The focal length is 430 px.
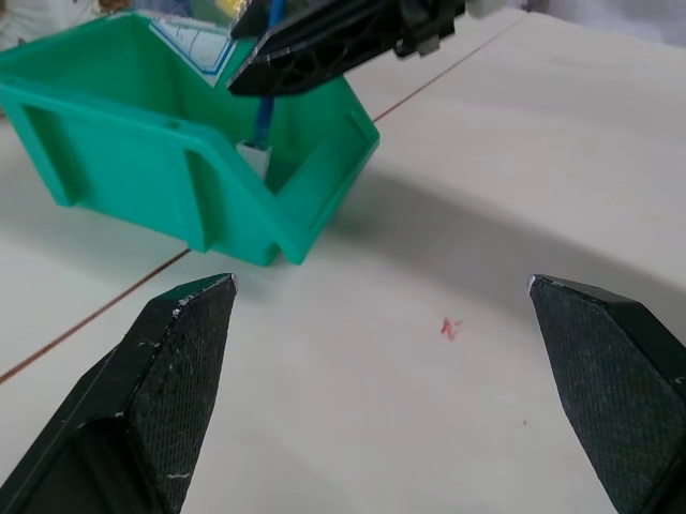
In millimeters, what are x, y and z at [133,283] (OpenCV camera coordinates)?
(-110, 13, 220)

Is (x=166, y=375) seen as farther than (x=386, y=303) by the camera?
No

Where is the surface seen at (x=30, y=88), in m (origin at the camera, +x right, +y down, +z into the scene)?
(-0.139, -0.076, 0.185)

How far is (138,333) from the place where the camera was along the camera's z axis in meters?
0.068

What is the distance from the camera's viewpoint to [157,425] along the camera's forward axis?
0.062m

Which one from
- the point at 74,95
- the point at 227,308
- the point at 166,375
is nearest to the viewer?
the point at 166,375

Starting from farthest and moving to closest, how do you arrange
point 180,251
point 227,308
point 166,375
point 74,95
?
point 180,251 > point 74,95 > point 227,308 > point 166,375

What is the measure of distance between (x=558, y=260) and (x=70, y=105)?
0.263 metres

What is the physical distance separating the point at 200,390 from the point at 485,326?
16.6 centimetres

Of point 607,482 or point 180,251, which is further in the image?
point 180,251

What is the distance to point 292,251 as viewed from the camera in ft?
0.610

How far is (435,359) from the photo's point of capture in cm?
19.7

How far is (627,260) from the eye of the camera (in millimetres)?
253

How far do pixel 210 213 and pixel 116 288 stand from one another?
6.9 cm

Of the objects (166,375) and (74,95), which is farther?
(74,95)

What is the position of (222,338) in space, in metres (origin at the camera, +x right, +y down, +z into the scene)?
(-0.027, 0.018, 0.093)

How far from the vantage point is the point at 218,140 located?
159 mm

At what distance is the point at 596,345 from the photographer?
76 millimetres

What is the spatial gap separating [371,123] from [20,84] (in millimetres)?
169

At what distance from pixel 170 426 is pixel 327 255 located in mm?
178

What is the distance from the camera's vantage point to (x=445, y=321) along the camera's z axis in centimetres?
21.2

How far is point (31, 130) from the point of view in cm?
19.6
